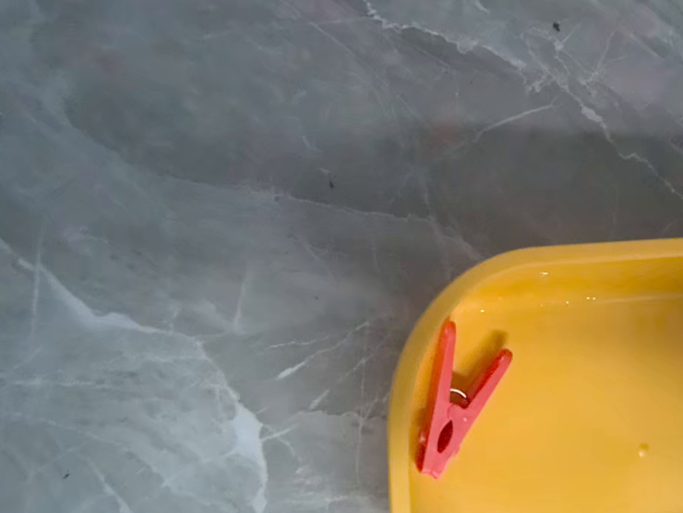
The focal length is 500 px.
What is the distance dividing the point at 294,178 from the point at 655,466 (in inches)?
7.75

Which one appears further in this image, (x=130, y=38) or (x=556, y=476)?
(x=130, y=38)

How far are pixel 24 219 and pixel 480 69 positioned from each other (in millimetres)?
184

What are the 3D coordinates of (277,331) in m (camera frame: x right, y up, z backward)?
(-0.023, -0.028, -0.207)

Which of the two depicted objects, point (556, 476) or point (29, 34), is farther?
point (29, 34)

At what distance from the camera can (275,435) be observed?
0.202 m

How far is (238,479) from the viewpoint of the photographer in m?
0.201

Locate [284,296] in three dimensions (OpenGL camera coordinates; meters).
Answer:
(-0.020, -0.015, -0.209)

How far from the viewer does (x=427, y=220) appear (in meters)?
0.213

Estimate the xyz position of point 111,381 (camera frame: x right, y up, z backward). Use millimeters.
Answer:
(-79, -43, -205)

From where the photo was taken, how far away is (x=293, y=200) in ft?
0.700

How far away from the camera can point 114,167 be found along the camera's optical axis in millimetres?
214

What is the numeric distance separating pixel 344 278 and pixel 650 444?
6.02 inches

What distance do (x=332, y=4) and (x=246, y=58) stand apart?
0.042 meters

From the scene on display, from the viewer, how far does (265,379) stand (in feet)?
0.672

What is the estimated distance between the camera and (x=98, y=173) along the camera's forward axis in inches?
8.41

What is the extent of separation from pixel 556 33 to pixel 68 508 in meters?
0.267

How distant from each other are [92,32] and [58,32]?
0.011m

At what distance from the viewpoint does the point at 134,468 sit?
201 millimetres

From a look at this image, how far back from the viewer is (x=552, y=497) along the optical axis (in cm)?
19.5
